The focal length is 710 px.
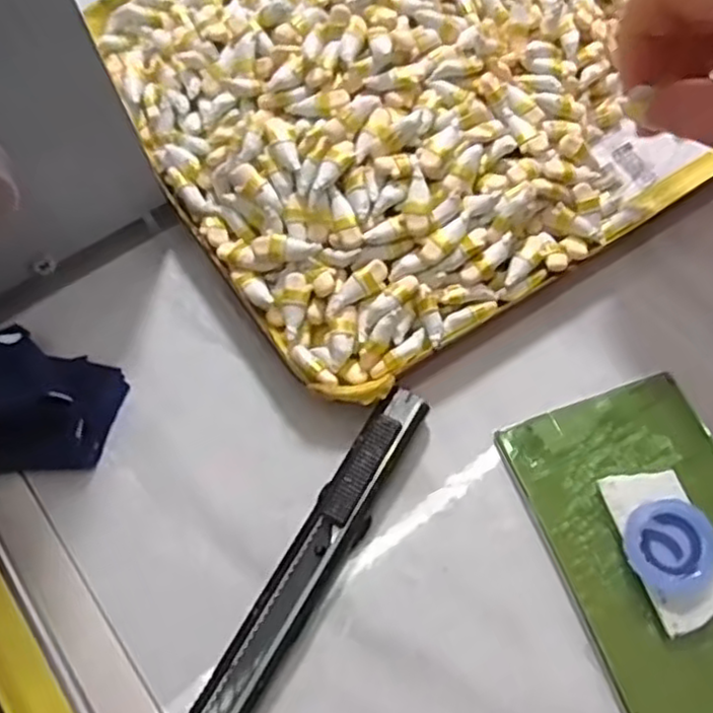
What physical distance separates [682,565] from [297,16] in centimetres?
22.3

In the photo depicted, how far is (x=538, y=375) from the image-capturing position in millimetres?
235

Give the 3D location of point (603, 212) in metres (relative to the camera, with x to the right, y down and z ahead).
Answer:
(0.089, -0.052, 0.245)

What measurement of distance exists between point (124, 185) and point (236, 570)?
141mm

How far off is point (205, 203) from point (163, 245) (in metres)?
0.026

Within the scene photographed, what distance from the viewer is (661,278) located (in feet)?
0.820

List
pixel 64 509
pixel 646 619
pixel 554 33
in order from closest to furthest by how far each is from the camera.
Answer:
pixel 646 619 → pixel 64 509 → pixel 554 33

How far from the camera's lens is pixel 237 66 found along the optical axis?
0.848 feet

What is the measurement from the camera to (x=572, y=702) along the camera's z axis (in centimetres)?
19.7

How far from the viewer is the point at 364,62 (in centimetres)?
24.4

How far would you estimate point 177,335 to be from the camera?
248 mm

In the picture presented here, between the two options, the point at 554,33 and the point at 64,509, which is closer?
the point at 64,509

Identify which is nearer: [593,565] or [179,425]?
[593,565]

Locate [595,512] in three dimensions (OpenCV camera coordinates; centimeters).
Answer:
(7.4, 4.8, 21.2)

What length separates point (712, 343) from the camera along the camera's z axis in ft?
0.783

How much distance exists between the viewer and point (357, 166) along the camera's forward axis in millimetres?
238

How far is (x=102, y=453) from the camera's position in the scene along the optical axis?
0.232m

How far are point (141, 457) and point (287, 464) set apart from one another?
46 millimetres

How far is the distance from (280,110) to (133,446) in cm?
12.3

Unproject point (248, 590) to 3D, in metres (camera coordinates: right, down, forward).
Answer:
(-0.031, 0.069, 0.216)

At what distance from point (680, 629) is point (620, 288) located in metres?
0.116

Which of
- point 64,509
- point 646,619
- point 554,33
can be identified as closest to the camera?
point 646,619
